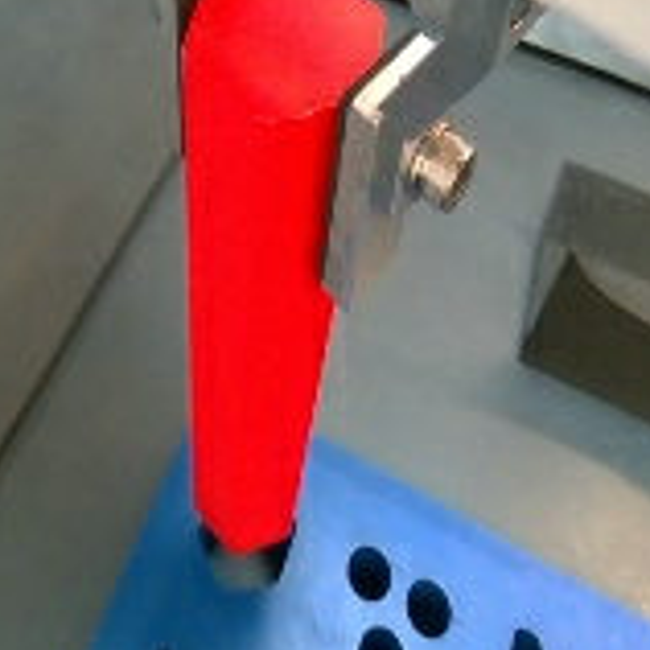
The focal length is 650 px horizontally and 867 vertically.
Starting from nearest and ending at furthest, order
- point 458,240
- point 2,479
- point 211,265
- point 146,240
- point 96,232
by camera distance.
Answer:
point 211,265 → point 2,479 → point 96,232 → point 146,240 → point 458,240

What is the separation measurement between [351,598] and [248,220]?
0.17 meters

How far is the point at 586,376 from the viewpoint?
39.5 centimetres

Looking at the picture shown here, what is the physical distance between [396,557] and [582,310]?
0.16 metres

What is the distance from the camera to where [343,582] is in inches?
11.00

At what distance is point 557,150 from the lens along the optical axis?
497 millimetres

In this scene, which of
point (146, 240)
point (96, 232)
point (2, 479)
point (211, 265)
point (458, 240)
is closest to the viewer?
point (211, 265)

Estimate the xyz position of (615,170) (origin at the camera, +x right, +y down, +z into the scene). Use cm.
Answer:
(20.6, -8.4, 49.3)

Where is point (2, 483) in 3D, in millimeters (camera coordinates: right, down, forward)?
(-173, 64, 326)

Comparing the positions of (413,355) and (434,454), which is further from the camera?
(413,355)

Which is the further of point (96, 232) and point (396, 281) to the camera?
point (396, 281)

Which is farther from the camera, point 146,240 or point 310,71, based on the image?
point 146,240

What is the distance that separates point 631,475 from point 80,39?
1.219 ft

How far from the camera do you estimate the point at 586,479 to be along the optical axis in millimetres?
376

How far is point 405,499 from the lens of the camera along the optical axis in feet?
0.99

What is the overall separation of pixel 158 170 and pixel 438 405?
0.22 m

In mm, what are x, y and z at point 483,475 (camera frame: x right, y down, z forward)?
(85, 62, 368)

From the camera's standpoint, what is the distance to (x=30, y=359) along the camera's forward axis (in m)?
0.35

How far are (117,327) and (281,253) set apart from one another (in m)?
0.26

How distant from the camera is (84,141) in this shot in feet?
1.24

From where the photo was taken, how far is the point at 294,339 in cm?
16.7

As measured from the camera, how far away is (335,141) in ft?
0.42

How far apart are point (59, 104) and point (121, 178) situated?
5.6cm
